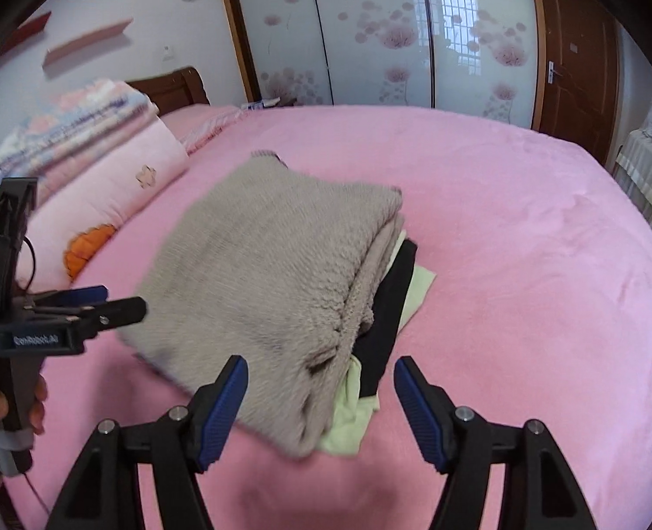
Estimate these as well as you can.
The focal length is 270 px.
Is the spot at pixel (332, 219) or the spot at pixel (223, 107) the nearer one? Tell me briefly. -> the spot at pixel (332, 219)
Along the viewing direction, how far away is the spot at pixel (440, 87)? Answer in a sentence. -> It's 129.8 centimeters away.
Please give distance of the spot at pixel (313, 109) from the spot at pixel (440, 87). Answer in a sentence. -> It's about 91.1 centimeters.
